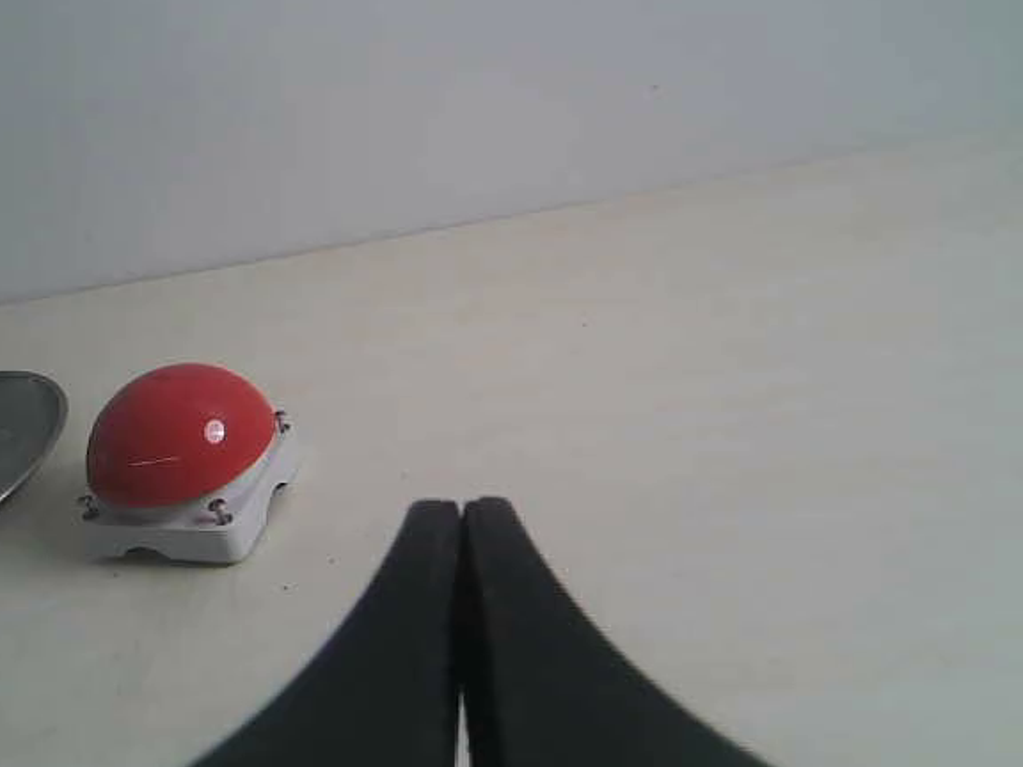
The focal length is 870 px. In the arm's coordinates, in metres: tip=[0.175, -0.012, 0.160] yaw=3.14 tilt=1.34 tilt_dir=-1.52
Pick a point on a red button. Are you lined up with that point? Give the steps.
Red button: at (183, 455)
Where the gripper would land if it went straight down: below the picture
Gap right in the picture ≈ -0.155 m
Gap up in the picture ≈ 0.220 m
Picture right, in the arm's axes = (cos(yaw), sin(yaw)) = (cos(3.14), sin(3.14)) = (-1.000, 0.002)
Picture up, in the arm's axes = (-sin(yaw), cos(yaw)) = (-0.002, -1.000)
Move = gap right × picture right + gap up × picture up = -0.155 × (-1.000, 0.002) + 0.220 × (-0.002, -1.000) = (0.155, -0.220) m
New position = tip + move = (0.175, -0.012) + (0.155, -0.220) = (0.330, -0.232) m
Distance to move = √(0.155² + (-0.220)²) = 0.269 m
Lined up (within 0.02 m)? 0.269 ≥ 0.02, so no
